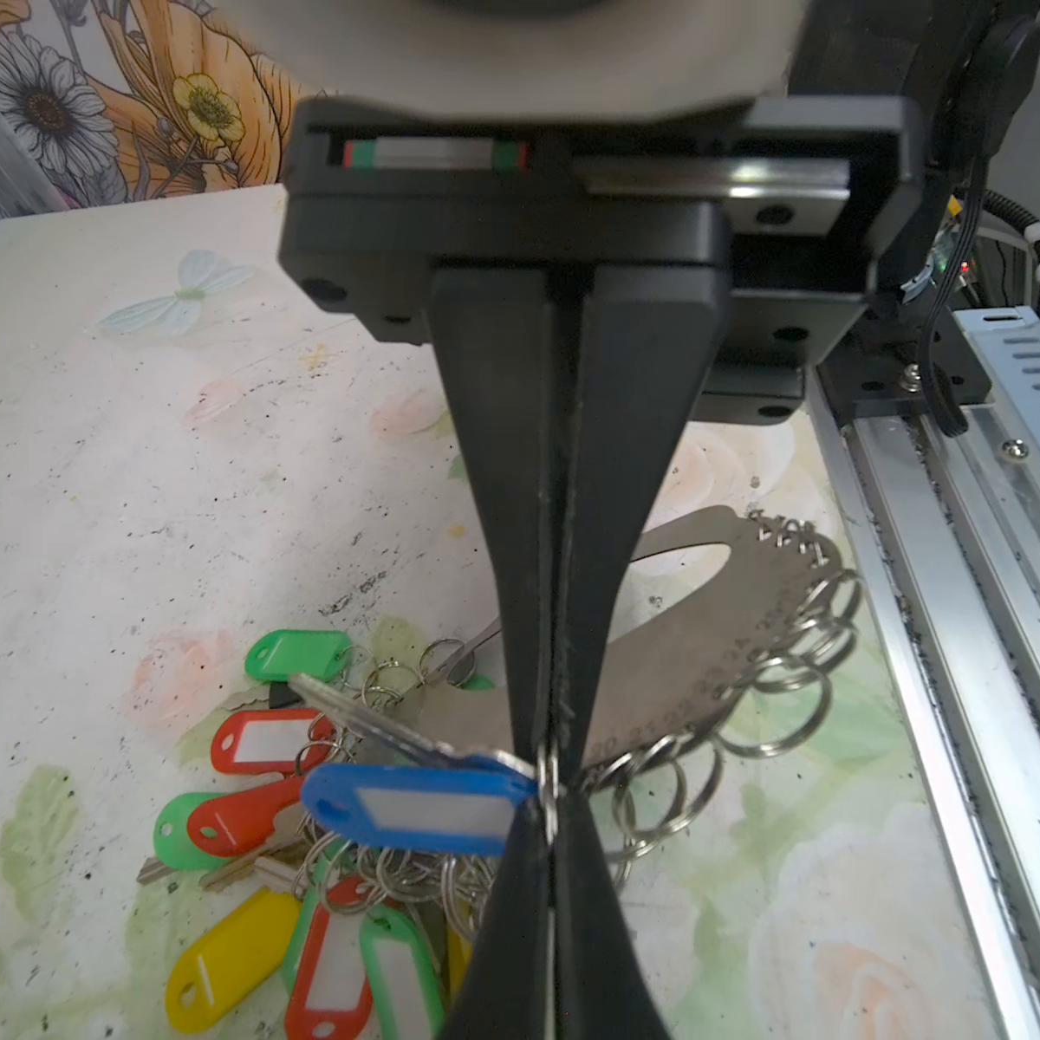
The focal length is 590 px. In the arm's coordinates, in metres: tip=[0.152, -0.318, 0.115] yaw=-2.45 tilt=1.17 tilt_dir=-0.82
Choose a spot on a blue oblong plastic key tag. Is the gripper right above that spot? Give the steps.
Blue oblong plastic key tag: pixel (417, 807)
Where the gripper would land: (603, 925)
Error right in the picture ≈ -0.022 m
Error up in the picture ≈ 0.005 m
Picture right, in the arm's axes = (cos(yaw), sin(yaw)) = (cos(-2.45), sin(-2.45)) = (-0.770, -0.638)
Picture up, in the arm's axes = (-sin(yaw), cos(yaw)) = (0.638, -0.770)
Move = error right * picture right + error up * picture up = -0.022 * (-0.770, -0.638) + 0.005 * (0.638, -0.770) = (0.020, 0.010) m
New position = tip + move = (0.152, -0.318) + (0.020, 0.010) = (0.172, -0.308) m
Length of the move = sqrt(0.020^2 + 0.010^2) = 0.022 m
Lined up (within 0.02 m)? 0.022 >= 0.02, so no
